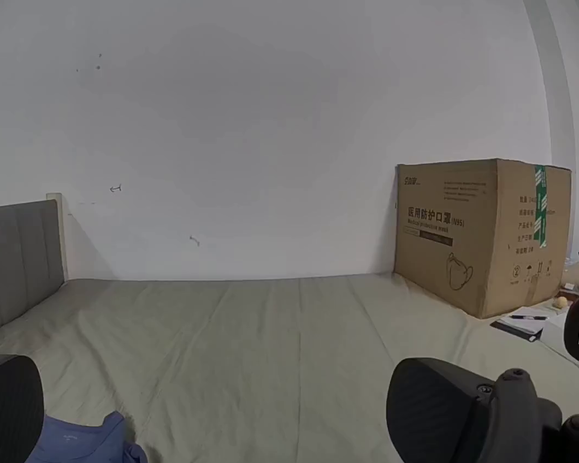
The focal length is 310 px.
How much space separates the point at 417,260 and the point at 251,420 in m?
1.027

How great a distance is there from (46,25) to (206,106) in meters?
0.923

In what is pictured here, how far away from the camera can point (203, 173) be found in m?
1.210

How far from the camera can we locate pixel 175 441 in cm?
40.1

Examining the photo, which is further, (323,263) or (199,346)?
(323,263)

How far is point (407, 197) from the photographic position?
135.6 cm

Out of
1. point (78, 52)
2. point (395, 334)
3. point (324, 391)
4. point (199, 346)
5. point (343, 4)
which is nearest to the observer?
point (324, 391)

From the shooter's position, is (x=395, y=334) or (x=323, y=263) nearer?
(x=395, y=334)

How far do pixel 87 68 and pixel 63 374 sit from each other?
1218 millimetres

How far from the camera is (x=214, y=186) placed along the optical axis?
1229 millimetres

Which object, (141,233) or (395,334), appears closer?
(395,334)

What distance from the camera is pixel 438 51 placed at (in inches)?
54.53

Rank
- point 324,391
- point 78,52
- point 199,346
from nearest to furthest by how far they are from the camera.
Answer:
point 324,391 → point 199,346 → point 78,52

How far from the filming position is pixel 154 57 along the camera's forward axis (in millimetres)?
1081

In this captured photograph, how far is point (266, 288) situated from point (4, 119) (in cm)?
142.8

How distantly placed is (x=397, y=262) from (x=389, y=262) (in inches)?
1.74

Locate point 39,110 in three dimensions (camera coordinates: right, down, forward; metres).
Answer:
(-1.080, -0.536, 0.981)

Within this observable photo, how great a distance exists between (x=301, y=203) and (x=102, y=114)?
93.4cm

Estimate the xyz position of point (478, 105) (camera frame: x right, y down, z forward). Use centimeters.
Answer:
(109.9, -66.3, 148.1)

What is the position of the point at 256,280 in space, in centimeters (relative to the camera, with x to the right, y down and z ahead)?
(-13.3, 20.3, 127.5)

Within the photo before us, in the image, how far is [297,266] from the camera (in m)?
1.362

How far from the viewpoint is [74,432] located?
0.353 metres

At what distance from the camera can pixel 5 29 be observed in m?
0.843
